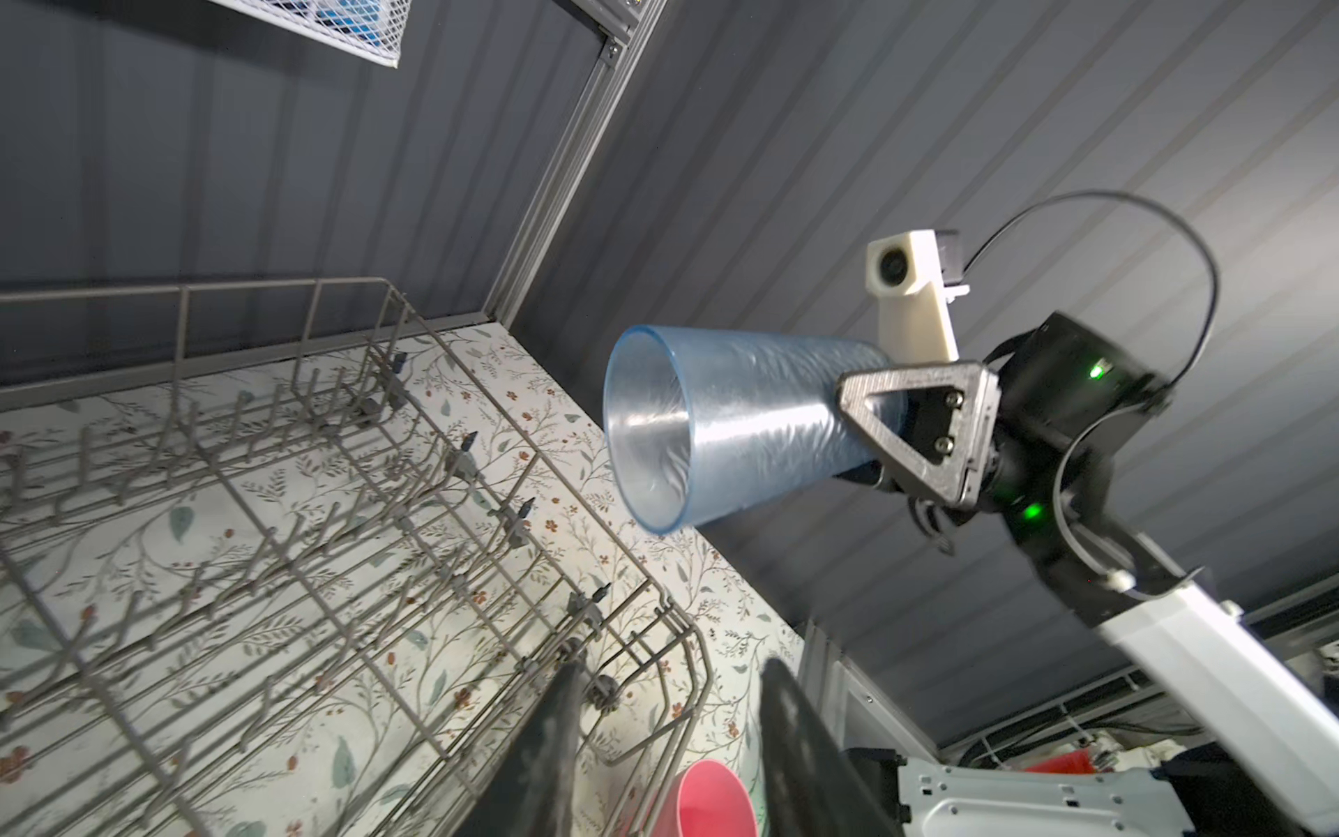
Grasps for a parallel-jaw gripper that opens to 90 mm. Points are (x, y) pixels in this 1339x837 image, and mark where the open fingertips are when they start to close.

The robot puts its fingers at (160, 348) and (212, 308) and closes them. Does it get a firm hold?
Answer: Yes

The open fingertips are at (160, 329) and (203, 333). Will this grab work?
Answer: Yes

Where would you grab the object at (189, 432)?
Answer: [[155, 337], [204, 344]]

